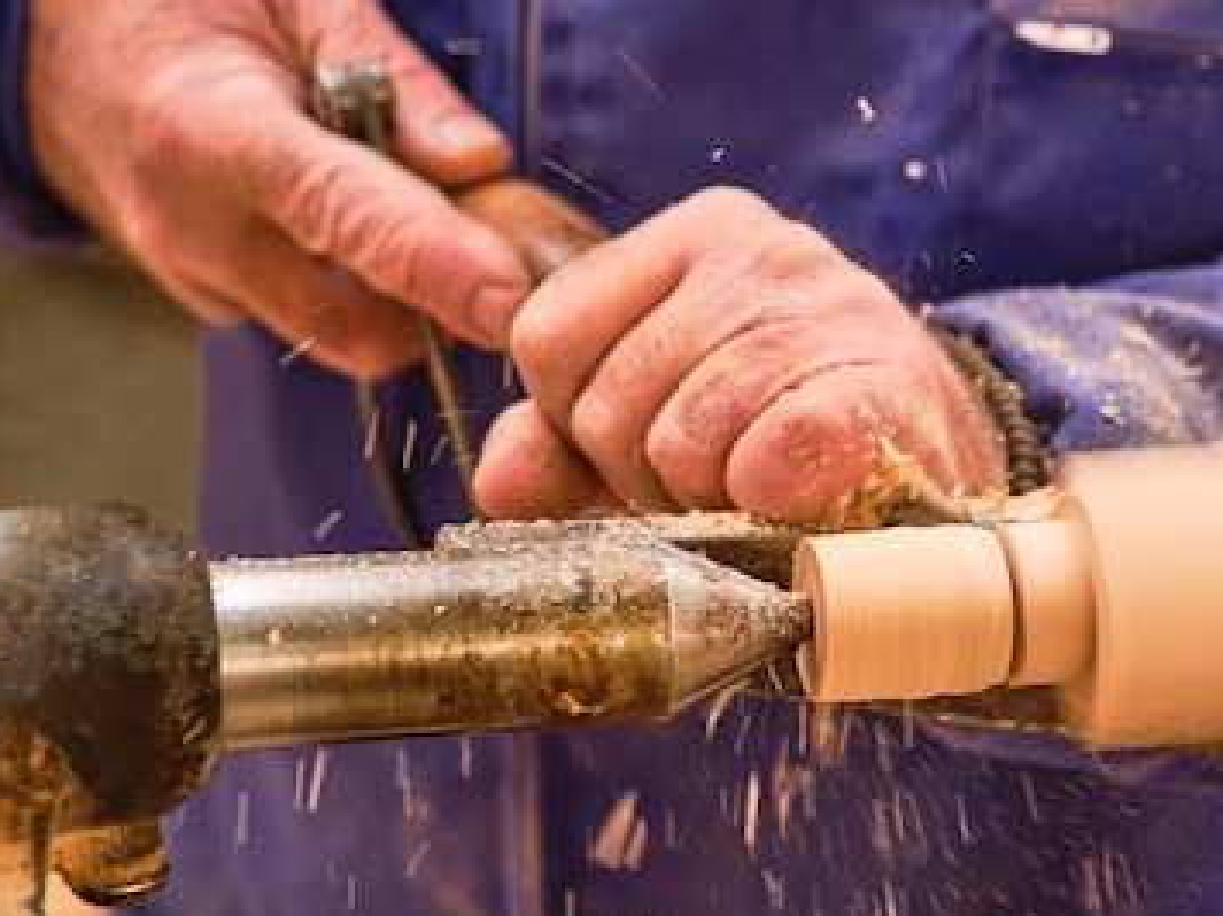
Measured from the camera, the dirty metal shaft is 80.8 centimeters away.
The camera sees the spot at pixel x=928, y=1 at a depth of 114.2 centimeters.
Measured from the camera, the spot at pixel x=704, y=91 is 114.5 centimeters away.
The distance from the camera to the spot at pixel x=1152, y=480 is 83.7 centimeters.
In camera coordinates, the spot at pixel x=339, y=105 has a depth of 114.5 centimeters.
